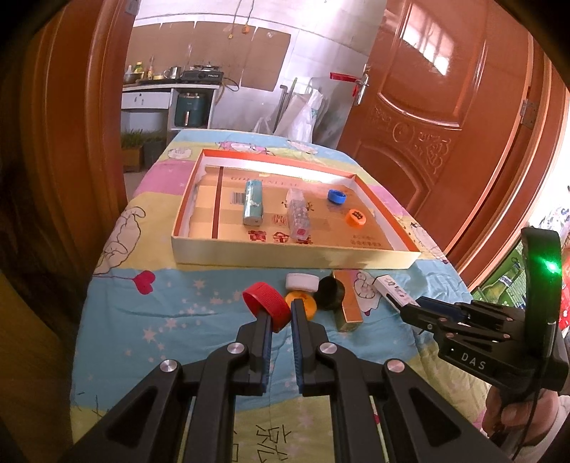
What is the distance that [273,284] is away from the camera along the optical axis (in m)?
0.203

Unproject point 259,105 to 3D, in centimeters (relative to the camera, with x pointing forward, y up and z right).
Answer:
(173.8, 136.0, -22.9)

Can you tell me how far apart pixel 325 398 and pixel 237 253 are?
144 millimetres

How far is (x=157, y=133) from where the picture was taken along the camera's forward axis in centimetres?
146.1

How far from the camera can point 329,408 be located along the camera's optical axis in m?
0.129

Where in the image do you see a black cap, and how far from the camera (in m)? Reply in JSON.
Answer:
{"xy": [331, 292], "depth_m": 0.195}

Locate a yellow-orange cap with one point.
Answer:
(310, 307)

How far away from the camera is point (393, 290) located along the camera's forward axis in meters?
0.208

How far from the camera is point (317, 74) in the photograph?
5.400 ft

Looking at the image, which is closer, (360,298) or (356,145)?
(360,298)

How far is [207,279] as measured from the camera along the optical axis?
0.186 m

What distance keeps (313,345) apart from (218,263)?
0.456 feet

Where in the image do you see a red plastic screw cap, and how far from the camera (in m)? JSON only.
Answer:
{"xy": [267, 306], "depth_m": 0.107}

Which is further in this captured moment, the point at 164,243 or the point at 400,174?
the point at 400,174

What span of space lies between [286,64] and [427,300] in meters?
2.245

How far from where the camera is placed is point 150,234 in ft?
0.660

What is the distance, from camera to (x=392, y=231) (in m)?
0.314

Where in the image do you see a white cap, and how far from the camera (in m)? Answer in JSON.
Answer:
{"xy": [303, 281], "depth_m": 0.185}

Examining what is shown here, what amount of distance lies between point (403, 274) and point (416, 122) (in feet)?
2.334

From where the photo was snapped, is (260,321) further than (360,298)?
No

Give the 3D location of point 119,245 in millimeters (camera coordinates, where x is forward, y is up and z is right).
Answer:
(176, 3, -166)
